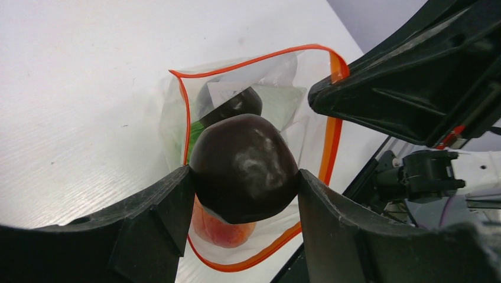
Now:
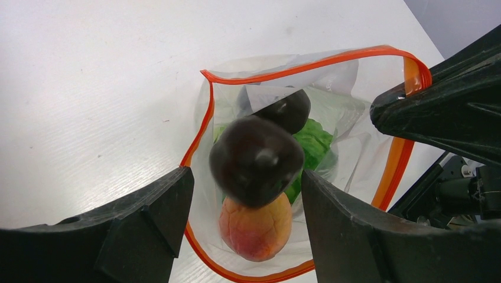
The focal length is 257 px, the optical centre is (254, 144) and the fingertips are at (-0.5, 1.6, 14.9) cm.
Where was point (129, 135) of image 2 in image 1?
[85, 140]
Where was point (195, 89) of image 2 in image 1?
[153, 94]
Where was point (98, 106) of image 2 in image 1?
[49, 112]
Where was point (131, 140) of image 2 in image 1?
[87, 146]
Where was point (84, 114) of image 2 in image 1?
[33, 120]
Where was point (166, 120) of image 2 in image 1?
[124, 125]
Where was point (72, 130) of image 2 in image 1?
[20, 137]
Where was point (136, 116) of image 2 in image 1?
[92, 121]
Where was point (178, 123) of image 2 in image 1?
[137, 128]
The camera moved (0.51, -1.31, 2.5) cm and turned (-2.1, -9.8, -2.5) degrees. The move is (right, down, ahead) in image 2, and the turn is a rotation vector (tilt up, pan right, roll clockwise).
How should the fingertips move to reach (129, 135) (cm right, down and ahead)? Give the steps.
In image 1: (85, 140)
Lens distortion: small
With the camera's turn undone = (85, 140) rotated by (2.1, 9.8, 2.5) degrees = (142, 125)
Parallax in x = 142 - 129 = 13 px
Pixels from centre = 142 - 254 = -112 px
Depth = (focal length * move right - pixels from centre * move ahead) / parallax = (257 * 0.51 - (-112) * 2.5) / 13 = (131.07 - (-280)) / 13 = 411.07 / 13 = 31.6 cm
Right of the camera = (x - centre x) * depth / focal length = (129 - 254) * 31.6 / 257 = -15.4 cm
Down from the camera = (y - centre y) * depth / focal length = (135 - 144) * 31.6 / 257 = -1.1 cm
Offset = (right, down, depth) - fingertips = (-15.4, -1.1, 31.6) - (-0.5, 1.6, 14.9) = (-14.9, -2.7, 16.7) cm
Would the fingertips close on that exact spot? no
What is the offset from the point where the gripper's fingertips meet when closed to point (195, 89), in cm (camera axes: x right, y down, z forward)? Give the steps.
In image 1: (153, 94)
Lens distortion: small
With the camera's turn undone = (153, 94) rotated by (2.1, 9.8, 2.5) degrees = (203, 84)
Parallax in x = 203 - 195 = 8 px, too small to triangulate
Depth: about 36.5 cm
Right of the camera = (x - centre x) * depth / focal length = (195 - 254) * 36.5 / 257 = -8.4 cm
Down from the camera = (y - centre y) * depth / focal length = (89 - 144) * 36.5 / 257 = -7.8 cm
Offset = (right, down, depth) - fingertips = (-8.4, -7.8, 36.5) - (-0.5, 1.6, 14.9) = (-7.9, -9.4, 21.6) cm
Would the fingertips close on that exact spot? no
